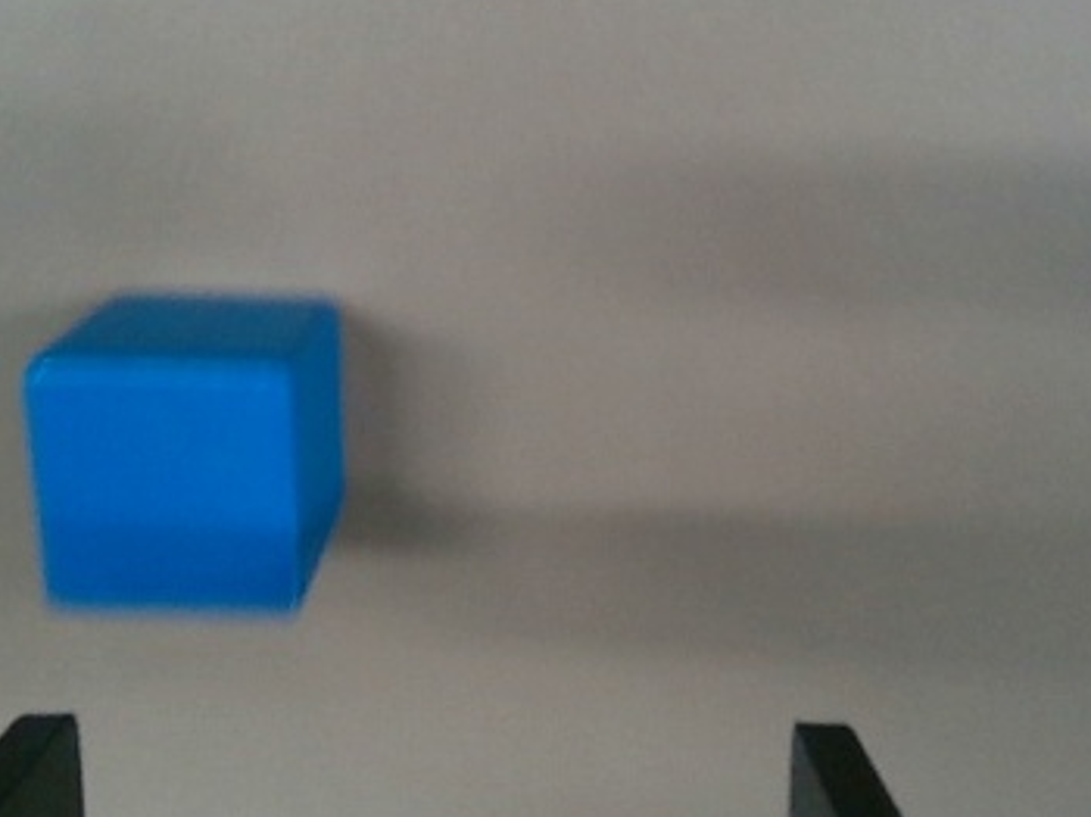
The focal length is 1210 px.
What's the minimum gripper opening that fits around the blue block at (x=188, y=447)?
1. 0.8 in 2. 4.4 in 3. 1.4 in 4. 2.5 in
4.
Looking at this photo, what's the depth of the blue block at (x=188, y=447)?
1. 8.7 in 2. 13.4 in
1.
